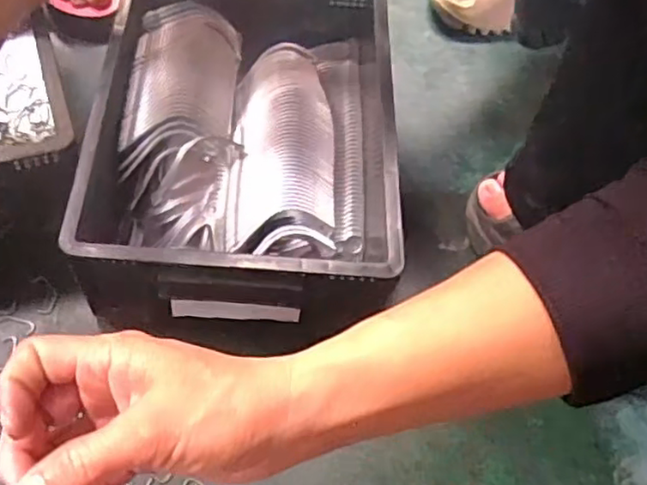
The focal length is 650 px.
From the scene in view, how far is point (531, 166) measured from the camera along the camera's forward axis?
0.53m

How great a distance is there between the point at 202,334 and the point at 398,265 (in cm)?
18.1

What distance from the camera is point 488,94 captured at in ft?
2.43

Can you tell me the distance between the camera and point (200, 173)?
56.5 cm

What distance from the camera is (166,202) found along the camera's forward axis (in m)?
0.55

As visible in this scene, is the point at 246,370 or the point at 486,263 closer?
the point at 246,370

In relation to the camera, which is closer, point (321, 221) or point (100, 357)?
point (100, 357)

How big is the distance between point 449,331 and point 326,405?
2.26 inches

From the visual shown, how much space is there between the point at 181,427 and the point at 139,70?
16.66 inches

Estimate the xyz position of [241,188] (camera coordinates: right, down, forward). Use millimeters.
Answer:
(-71, -45, 551)

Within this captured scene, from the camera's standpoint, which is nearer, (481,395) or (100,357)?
(100,357)

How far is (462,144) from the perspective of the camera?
698 millimetres

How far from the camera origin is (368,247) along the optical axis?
555 mm

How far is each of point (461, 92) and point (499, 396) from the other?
522 mm

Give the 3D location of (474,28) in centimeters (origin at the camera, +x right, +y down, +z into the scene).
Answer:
(17.1, -24.5, 78.1)

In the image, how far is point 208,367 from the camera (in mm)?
247

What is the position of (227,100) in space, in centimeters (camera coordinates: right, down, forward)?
(-9.3, -13.5, 62.2)

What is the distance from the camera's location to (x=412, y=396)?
26.1 cm

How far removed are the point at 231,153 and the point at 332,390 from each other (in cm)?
35.8

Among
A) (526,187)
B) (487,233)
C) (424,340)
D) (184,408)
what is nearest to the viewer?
(184,408)

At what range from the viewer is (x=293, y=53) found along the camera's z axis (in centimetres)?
63.1

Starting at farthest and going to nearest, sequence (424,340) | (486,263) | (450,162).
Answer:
(450,162), (486,263), (424,340)

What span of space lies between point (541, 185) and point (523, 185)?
0.01m
